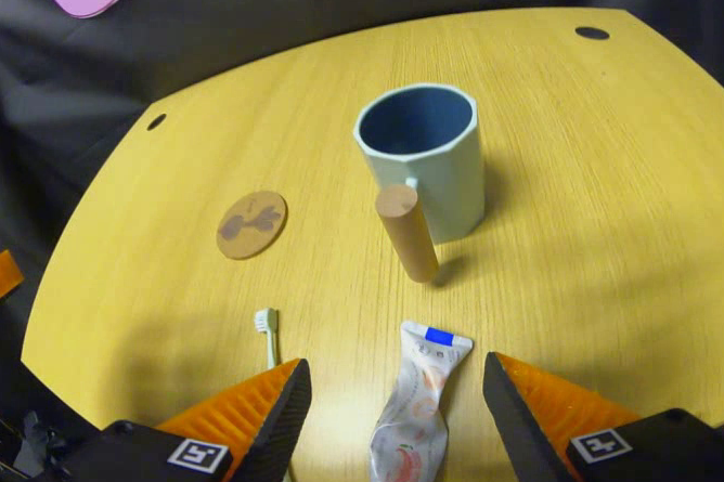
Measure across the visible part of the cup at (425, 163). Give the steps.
Physical span ≈ 6.8 cm
Edge pixels: (371, 169), (481, 158)
Span in pixels = √((481 - 371)² + (169 - 158)²) = 111 px
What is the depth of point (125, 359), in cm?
27.1
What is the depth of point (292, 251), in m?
0.30
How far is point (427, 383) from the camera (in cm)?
19.9
